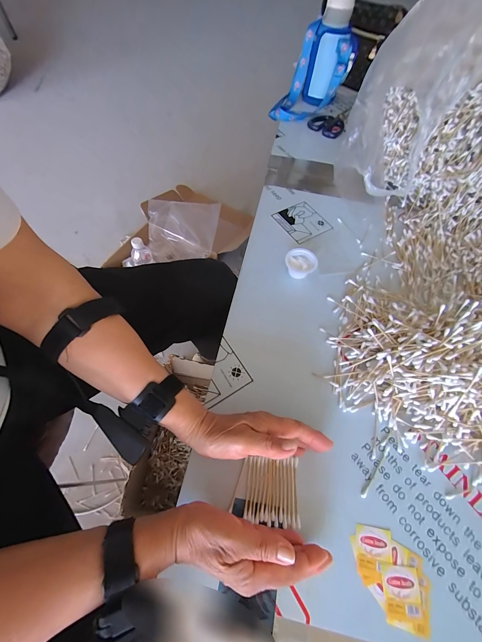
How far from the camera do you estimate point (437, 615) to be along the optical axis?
27.2 cm

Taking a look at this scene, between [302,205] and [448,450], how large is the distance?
48.0cm

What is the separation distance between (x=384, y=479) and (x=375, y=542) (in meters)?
0.066

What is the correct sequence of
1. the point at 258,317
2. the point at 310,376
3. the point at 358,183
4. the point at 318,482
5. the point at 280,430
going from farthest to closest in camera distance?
1. the point at 358,183
2. the point at 258,317
3. the point at 310,376
4. the point at 318,482
5. the point at 280,430

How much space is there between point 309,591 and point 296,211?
575mm

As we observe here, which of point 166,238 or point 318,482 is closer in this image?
point 318,482

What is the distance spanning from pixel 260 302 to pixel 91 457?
0.642 metres

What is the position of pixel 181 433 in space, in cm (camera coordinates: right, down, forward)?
(-6.3, 11.9, 28.0)

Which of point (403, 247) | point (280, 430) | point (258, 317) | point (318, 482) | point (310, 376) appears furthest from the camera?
point (403, 247)

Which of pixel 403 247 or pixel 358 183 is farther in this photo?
pixel 358 183

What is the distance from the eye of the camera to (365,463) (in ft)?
1.097

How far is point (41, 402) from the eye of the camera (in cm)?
35.0

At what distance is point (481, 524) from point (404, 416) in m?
0.133

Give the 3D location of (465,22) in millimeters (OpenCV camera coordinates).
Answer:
(342, -455, 401)

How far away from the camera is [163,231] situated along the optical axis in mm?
1012

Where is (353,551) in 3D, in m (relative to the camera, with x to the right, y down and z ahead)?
(0.124, 0.256, 0.292)

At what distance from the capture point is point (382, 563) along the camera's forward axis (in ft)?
0.945

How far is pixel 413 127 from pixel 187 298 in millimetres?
511

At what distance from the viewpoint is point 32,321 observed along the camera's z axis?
24.6 centimetres

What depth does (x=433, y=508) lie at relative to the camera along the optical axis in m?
0.315

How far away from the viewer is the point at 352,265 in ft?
1.589

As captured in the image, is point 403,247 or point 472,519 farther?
point 403,247

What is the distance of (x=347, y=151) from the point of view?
57.4 centimetres
